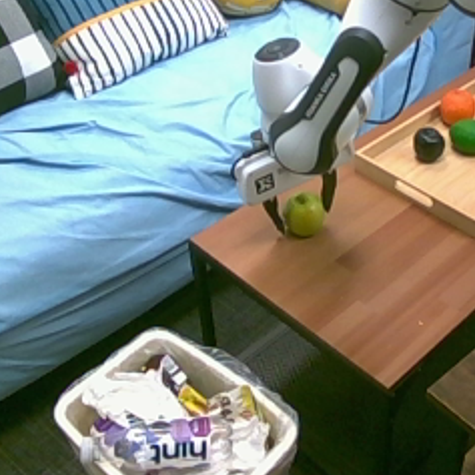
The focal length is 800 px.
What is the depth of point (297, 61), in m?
1.121
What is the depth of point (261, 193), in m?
1.250
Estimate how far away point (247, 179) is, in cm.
122.0
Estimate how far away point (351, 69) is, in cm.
97.8
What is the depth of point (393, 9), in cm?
94.3
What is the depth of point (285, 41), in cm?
115.0
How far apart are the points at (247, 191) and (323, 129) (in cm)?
24.8
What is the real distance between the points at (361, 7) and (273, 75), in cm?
21.4
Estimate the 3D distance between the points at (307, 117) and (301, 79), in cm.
11.3
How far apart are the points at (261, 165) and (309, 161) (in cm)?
17.4
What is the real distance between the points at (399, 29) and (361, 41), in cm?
4.8
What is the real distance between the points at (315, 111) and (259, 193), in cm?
26.9
